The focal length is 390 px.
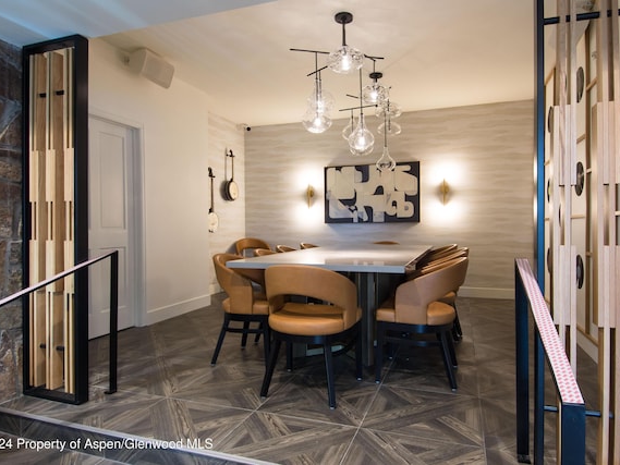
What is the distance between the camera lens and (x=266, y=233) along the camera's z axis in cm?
691

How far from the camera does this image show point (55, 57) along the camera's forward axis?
2.56 meters

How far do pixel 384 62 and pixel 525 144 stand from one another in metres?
2.68

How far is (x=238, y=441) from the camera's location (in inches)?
76.9

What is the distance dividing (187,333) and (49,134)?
224 cm

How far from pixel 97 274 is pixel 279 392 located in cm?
244

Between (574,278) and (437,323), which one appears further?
(437,323)

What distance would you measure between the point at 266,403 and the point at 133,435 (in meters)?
0.73

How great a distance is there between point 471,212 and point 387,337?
376cm

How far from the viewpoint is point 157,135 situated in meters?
4.51

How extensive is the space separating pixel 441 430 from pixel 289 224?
5035 millimetres

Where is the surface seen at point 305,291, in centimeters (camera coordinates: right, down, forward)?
(-2, 34, 225)

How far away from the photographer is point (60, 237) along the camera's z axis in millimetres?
2531

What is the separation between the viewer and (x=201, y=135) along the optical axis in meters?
5.28

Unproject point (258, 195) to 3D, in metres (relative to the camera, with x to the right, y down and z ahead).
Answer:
(-0.90, -0.65, 6.93)

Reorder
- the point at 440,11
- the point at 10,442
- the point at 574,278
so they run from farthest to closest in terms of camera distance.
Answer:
1. the point at 440,11
2. the point at 10,442
3. the point at 574,278

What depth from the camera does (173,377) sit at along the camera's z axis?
282 cm

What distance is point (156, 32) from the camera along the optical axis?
11.7 ft

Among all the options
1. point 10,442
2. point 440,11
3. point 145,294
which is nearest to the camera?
point 10,442

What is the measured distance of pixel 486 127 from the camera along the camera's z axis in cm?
565

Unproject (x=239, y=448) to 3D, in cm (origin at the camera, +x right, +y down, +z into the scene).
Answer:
(-34, 104, 190)

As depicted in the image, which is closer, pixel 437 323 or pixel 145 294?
pixel 437 323

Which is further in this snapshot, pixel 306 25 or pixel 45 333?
pixel 306 25
